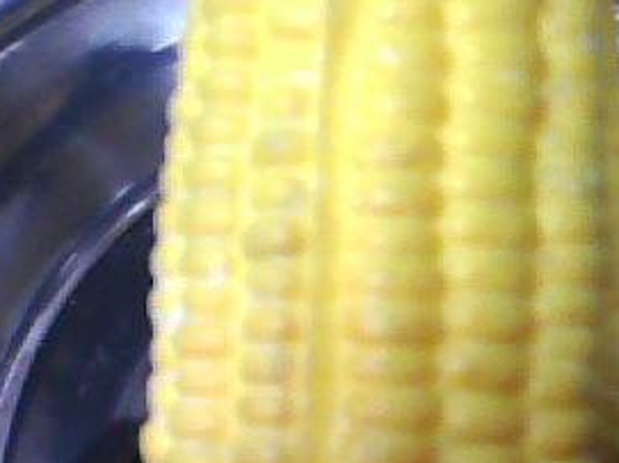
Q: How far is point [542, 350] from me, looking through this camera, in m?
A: around 0.084 meters
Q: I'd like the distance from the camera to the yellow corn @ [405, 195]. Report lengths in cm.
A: around 8.3 centimeters
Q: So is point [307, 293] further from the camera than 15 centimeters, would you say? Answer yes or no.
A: no
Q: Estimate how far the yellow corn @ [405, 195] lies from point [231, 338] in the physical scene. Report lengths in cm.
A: around 1.7 centimeters
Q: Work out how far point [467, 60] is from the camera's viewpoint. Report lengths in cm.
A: around 8.7 centimeters
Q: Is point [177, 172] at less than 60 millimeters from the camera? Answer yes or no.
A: no
